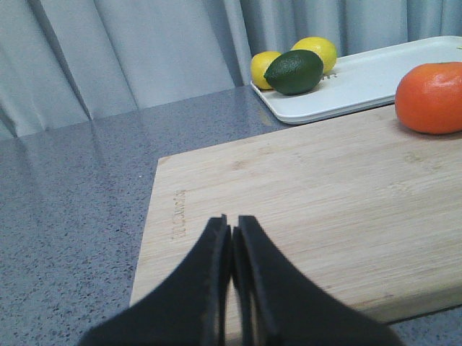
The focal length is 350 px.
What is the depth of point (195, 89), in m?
0.670
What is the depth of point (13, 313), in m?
0.230
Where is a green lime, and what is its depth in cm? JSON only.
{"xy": [294, 72], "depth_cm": 50.5}
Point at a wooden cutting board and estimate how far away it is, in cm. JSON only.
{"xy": [355, 194], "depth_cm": 24.4}
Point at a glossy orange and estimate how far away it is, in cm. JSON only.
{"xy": [429, 91], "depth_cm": 28.3}
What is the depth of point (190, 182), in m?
0.311
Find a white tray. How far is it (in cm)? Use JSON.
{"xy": [363, 79], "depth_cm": 54.4}
